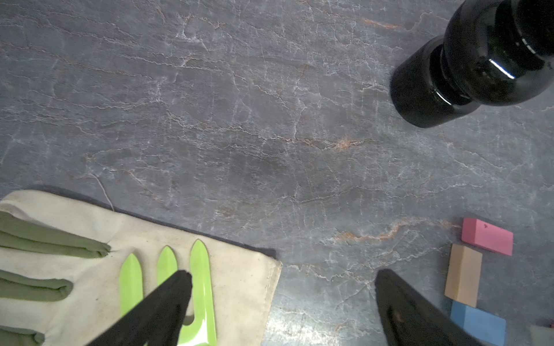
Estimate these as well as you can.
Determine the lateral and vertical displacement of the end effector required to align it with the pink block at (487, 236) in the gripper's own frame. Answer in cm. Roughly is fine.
Right by 25 cm and down by 9 cm
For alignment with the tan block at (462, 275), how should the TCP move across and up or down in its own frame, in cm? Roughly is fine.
Right by 21 cm and down by 11 cm
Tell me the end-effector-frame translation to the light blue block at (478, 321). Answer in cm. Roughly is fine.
Right by 22 cm, down by 15 cm and forward by 6 cm
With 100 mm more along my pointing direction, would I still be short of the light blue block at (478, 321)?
No
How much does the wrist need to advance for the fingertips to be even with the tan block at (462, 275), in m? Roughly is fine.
About 0.08 m
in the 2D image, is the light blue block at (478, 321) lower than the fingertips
Yes
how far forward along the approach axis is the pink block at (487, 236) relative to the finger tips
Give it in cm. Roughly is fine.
About 11 cm
